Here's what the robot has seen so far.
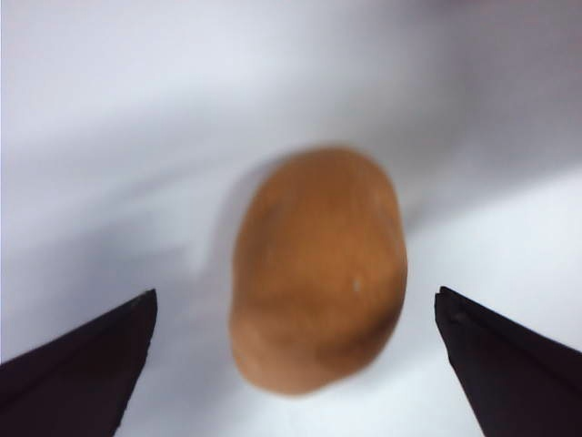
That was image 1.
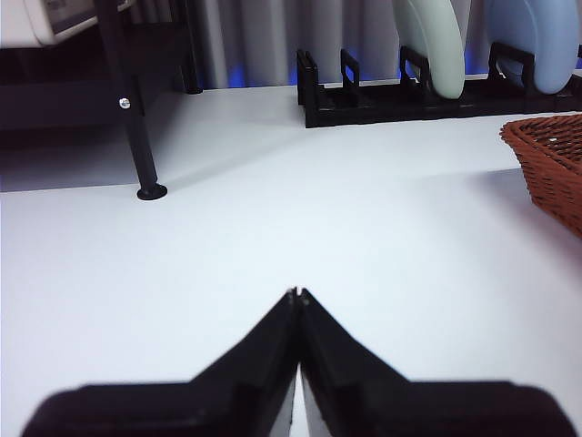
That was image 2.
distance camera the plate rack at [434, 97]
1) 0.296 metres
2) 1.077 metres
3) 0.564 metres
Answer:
3) 0.564 metres
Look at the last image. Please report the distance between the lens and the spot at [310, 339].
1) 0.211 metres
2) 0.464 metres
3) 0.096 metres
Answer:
3) 0.096 metres
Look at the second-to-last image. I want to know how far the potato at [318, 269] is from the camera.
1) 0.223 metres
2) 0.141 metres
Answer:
2) 0.141 metres
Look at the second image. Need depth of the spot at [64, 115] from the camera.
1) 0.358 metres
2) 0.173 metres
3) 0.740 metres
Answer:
1) 0.358 metres
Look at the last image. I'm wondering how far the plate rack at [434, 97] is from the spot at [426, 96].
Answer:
0.011 metres.
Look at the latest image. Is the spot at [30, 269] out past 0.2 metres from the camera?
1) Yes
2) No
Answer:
1) Yes
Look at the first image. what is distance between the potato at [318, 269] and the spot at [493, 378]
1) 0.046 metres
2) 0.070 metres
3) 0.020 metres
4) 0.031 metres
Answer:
2) 0.070 metres
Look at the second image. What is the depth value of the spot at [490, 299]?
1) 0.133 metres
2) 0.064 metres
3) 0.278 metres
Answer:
3) 0.278 metres
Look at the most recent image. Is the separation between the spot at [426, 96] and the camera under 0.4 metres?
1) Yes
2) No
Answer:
2) No
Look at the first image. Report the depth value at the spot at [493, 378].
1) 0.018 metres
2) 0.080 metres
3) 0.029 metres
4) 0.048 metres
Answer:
2) 0.080 metres
